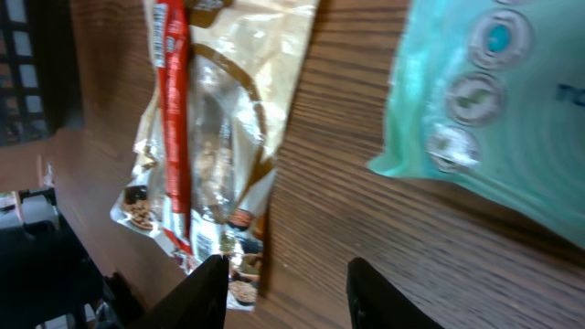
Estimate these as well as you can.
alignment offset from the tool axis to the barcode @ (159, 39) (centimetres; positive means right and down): [-7, -7]
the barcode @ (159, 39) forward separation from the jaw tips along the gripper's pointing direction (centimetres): 10
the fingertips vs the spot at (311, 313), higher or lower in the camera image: higher
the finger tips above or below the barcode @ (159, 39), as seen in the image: below
